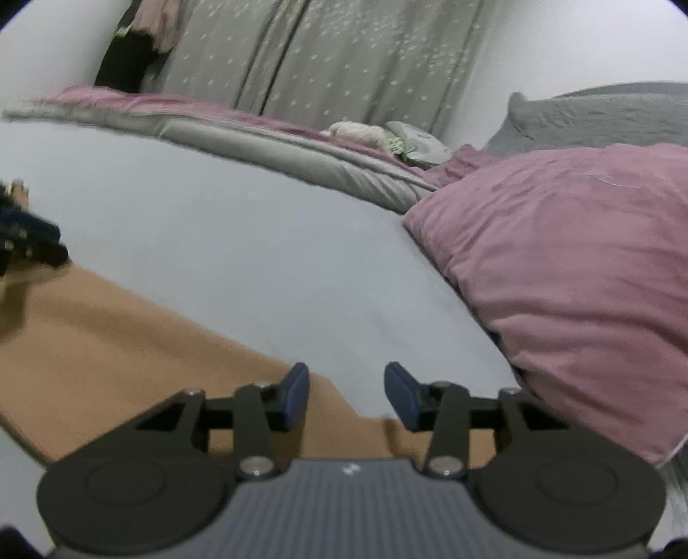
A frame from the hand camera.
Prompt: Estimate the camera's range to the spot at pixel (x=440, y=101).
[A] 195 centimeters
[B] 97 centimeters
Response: A

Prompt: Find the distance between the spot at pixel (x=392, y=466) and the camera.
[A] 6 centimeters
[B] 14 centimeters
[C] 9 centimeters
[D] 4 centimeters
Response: A

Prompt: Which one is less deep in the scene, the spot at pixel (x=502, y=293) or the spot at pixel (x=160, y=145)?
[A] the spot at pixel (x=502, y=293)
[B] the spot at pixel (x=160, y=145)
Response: A

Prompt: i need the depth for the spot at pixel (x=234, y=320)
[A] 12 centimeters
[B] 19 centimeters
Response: B

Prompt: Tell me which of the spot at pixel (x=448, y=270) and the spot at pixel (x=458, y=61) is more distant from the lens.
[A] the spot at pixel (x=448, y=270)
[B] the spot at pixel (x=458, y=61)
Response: B

